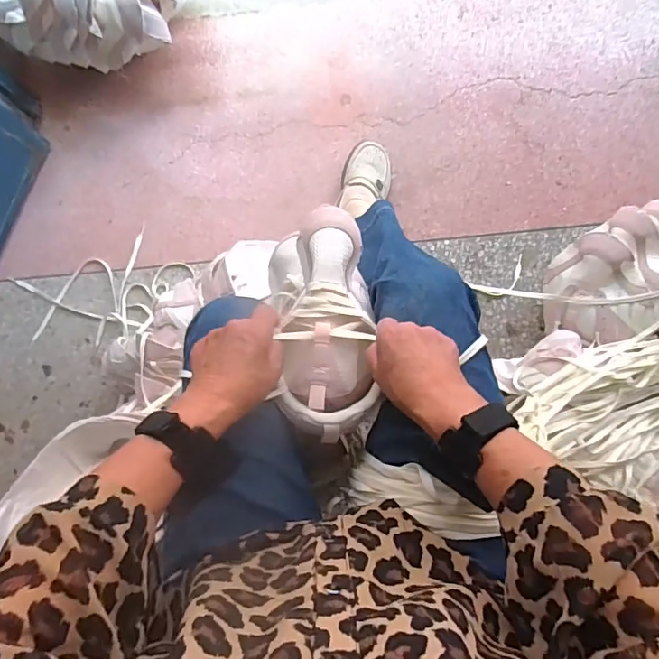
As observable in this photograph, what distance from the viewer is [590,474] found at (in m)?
0.741

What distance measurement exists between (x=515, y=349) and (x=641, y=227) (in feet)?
0.921

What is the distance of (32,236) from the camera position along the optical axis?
102.4 centimetres

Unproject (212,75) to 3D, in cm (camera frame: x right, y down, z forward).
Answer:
(-24.6, -53.5, 106.4)

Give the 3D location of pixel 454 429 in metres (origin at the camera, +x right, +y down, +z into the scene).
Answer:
(0.095, 0.076, 0.384)

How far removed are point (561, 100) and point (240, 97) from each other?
2.168ft

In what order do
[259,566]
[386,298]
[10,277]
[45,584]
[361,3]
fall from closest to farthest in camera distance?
[45,584]
[259,566]
[386,298]
[10,277]
[361,3]

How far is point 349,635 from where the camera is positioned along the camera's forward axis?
0.907 ft

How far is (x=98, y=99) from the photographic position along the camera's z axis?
3.441 ft

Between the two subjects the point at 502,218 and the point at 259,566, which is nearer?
the point at 259,566

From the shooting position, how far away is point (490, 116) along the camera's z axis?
1024 mm

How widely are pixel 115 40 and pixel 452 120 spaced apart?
0.665 meters

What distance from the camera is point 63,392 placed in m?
0.965

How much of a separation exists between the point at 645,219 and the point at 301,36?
768 mm

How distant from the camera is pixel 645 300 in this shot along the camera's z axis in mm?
792

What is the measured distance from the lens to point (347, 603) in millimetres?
309

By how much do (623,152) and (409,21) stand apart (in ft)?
1.717

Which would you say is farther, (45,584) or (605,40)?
(605,40)

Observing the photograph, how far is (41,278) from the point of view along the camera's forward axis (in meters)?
1.004

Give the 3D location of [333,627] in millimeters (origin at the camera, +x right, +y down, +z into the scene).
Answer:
(2, 167, 284)

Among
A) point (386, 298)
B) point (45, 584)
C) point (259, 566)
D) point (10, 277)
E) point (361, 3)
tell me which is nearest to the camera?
point (45, 584)

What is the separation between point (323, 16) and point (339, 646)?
118.1cm

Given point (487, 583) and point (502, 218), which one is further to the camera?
point (502, 218)
